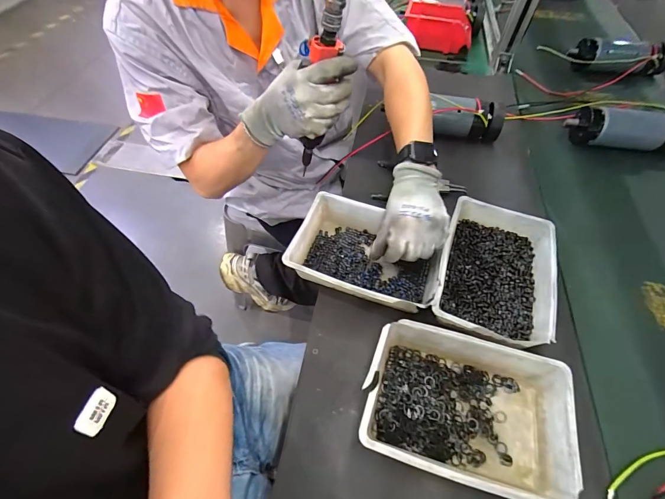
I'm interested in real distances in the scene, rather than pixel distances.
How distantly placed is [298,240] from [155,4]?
15.27 inches

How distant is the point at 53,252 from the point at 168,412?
7.03 inches

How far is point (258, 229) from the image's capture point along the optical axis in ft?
2.994

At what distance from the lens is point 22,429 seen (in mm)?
181

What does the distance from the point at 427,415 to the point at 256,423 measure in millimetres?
280

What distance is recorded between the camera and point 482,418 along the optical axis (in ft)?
1.274

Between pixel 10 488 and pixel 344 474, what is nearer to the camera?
pixel 10 488

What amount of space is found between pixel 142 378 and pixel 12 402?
0.131 meters

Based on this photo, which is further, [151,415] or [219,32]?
[219,32]

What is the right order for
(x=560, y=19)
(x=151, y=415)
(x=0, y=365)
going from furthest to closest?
1. (x=560, y=19)
2. (x=151, y=415)
3. (x=0, y=365)

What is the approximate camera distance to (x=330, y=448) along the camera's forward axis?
0.371m

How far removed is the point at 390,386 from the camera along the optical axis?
402mm

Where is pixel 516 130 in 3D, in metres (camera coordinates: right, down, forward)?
(0.390, -0.252, 0.721)

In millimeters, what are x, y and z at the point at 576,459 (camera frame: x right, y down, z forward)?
(232, 200, 323)

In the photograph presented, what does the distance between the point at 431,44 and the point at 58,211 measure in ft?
3.372

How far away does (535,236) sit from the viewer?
20.09 inches

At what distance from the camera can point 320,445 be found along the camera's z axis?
372mm

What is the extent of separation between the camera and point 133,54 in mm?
495

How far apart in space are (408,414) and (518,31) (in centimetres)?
88.9

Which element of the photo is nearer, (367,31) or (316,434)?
(316,434)

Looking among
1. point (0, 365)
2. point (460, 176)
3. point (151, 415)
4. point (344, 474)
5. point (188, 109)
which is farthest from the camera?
point (460, 176)

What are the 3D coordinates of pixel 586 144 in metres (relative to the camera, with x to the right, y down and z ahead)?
(0.523, -0.215, 0.699)

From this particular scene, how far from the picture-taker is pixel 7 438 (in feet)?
0.570
